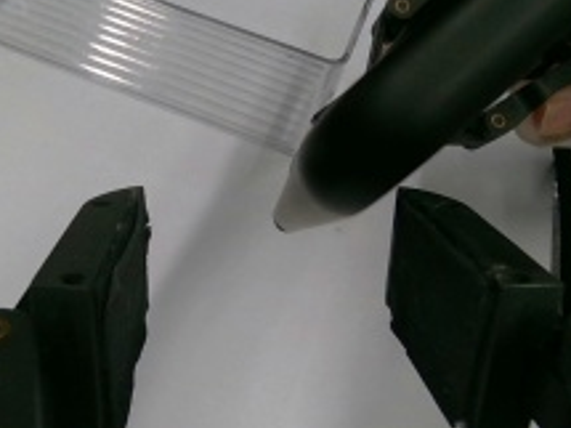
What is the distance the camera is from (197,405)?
0.251 metres

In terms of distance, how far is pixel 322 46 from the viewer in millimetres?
417

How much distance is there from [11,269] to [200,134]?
0.135m

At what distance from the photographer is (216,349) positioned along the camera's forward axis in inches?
10.57

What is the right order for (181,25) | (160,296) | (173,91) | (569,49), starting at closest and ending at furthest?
1. (569,49)
2. (160,296)
3. (173,91)
4. (181,25)

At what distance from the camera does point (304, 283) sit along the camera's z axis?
301 millimetres

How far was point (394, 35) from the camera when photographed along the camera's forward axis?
0.212 meters

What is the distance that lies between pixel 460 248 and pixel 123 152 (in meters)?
0.268

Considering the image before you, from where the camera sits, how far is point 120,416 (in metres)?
0.082

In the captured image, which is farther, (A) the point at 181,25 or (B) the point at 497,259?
(A) the point at 181,25

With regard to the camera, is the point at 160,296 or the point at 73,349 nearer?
the point at 73,349

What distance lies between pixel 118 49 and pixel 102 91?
3.9 cm

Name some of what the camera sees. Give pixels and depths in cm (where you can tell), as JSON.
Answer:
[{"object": "bin", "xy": [160, 25], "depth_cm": 39.2}, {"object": "tube", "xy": [452, 51]}]

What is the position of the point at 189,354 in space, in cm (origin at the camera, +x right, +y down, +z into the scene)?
(-4.5, 6.6, 26.4)

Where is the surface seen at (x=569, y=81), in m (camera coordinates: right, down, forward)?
(0.095, -0.045, 0.205)

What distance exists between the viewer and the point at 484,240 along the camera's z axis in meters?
0.090

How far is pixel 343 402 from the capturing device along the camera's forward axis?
26.7 centimetres

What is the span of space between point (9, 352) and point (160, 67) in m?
0.326
